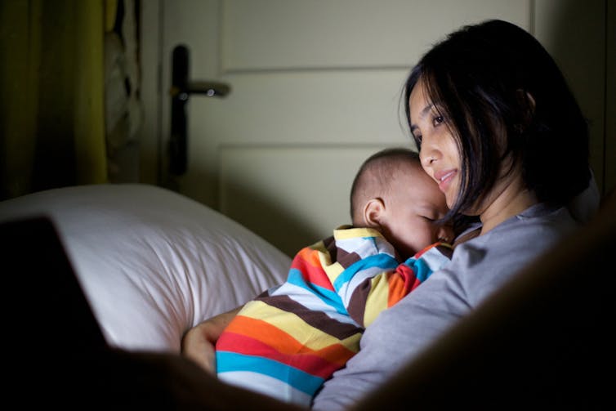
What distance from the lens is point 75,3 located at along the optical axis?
1.54 m

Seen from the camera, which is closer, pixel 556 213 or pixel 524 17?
pixel 556 213

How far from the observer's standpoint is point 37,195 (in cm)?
108

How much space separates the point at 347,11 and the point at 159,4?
0.61 m

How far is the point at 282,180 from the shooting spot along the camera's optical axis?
1836 millimetres

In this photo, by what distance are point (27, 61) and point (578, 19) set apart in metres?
1.47

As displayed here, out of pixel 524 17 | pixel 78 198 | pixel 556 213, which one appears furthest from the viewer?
pixel 524 17

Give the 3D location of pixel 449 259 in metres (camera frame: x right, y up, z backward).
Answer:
(0.23, -0.09, -0.97)

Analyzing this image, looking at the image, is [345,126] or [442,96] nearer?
[442,96]

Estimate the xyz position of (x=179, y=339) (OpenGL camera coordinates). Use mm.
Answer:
(-224, -234, -1040)

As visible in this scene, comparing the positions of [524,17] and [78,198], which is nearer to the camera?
[78,198]

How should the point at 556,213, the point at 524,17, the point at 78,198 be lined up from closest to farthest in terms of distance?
1. the point at 556,213
2. the point at 78,198
3. the point at 524,17

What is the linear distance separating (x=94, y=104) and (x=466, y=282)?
44.4 inches

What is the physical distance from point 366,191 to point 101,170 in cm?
74

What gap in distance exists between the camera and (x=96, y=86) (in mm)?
1537

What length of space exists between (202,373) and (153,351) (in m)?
0.04

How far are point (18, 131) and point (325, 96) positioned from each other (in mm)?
858

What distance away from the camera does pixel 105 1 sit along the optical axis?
1624 mm

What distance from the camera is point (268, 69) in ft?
6.04

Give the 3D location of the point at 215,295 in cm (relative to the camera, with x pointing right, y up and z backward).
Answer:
(-18, -18, -116)

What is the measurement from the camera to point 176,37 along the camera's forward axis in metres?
1.91

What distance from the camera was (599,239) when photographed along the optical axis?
0.38 metres

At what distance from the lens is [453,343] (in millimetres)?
396
